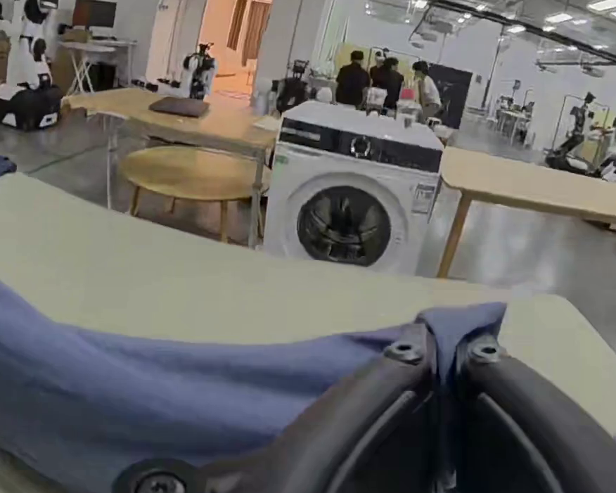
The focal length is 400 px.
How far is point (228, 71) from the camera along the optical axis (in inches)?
251.95

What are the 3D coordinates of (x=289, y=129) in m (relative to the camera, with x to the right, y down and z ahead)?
(-0.073, -0.391, 1.336)

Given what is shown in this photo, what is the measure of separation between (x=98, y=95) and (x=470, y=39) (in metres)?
7.125

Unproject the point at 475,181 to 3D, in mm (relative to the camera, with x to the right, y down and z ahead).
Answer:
(618, -235, 1376)

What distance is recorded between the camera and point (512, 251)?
2.748 m

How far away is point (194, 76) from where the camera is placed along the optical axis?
10.802ft

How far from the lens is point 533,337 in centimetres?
78.9

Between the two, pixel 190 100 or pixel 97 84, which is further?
pixel 97 84

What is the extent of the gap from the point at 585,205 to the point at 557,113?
5705 mm

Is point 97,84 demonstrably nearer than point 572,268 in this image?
No

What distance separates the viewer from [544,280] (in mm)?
2323

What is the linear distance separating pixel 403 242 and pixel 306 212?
37.1cm

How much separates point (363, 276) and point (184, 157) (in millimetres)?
1406

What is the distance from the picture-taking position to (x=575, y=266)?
2.532m

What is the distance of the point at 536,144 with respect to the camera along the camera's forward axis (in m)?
5.994

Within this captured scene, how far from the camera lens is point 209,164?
202.6 centimetres

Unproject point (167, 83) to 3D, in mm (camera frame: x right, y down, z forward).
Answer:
(-1454, -1464, 3625)

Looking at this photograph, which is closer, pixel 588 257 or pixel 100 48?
pixel 588 257

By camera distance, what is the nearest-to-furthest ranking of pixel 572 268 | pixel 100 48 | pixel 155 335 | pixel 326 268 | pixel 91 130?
pixel 155 335 < pixel 326 268 < pixel 572 268 < pixel 91 130 < pixel 100 48

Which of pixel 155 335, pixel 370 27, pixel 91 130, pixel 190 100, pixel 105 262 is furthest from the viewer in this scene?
pixel 370 27

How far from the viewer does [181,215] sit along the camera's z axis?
237.8cm

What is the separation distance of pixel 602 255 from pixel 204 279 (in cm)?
324.3

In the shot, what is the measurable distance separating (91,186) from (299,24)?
171.61 inches
